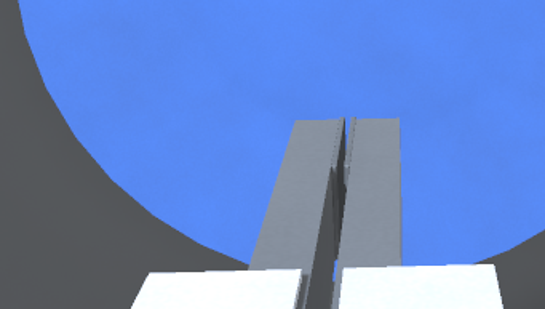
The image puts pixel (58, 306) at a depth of 34.8 cm.
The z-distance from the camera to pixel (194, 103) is 29.8 cm.
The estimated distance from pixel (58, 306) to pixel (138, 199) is 7.4 cm.
